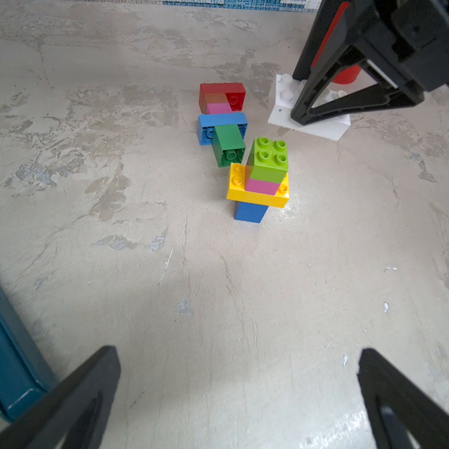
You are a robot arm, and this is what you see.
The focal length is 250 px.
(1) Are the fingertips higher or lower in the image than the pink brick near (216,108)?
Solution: lower
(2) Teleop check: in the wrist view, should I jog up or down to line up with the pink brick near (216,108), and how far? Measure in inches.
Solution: up 2.3 inches
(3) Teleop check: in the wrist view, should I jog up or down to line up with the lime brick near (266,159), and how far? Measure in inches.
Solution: up 1.2 inches
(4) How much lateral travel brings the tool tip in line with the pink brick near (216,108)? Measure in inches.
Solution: left 1.3 inches
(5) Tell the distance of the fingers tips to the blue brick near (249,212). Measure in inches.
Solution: about 7.7 inches
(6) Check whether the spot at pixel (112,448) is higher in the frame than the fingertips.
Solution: no
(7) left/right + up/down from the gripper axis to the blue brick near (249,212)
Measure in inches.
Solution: right 0.3 inches, down 1.4 inches
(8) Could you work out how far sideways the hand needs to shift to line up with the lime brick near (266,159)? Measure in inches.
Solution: right 0.8 inches
